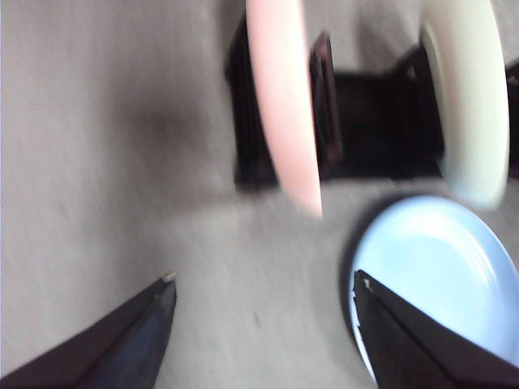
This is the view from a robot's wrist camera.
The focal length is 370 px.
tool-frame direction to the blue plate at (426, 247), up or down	Down
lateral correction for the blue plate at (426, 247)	Right
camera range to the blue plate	38.7 centimetres
